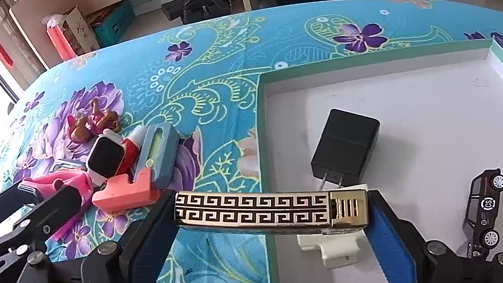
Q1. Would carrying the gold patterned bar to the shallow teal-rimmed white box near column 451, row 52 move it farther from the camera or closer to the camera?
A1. Farther

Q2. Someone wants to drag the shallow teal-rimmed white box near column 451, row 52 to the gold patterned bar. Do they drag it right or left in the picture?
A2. Left

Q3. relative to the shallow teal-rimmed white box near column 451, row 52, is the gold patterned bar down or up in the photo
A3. Down

